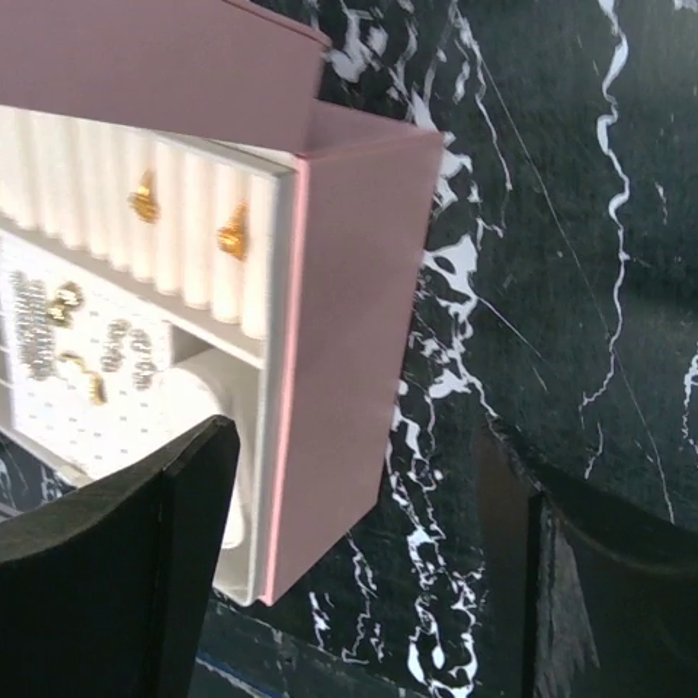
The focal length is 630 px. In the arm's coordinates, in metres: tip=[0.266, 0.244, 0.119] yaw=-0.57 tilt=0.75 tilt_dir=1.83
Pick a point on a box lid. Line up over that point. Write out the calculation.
Box lid: at (183, 66)
Going straight down, the gripper lands at: (520, 312)
Error right in the image ≈ -0.032 m
Error up in the image ≈ 0.079 m
Image right, in the arm's axes = (cos(yaw), sin(yaw)) = (cos(-0.57), sin(-0.57)) = (0.842, -0.540)
Image up, in the arm's axes = (-sin(yaw), cos(yaw)) = (0.540, 0.842)
Move = error right × image right + error up × image up = -0.032 × (0.842, -0.540) + 0.079 × (0.540, 0.842) = (0.016, 0.084) m
New position = tip + move = (0.266, 0.244) + (0.016, 0.084) = (0.282, 0.328) m
Length of the move = √(0.016² + 0.084²) = 0.086 m
Lined up already (within 0.02 m)? 0.086 ≥ 0.02, so no
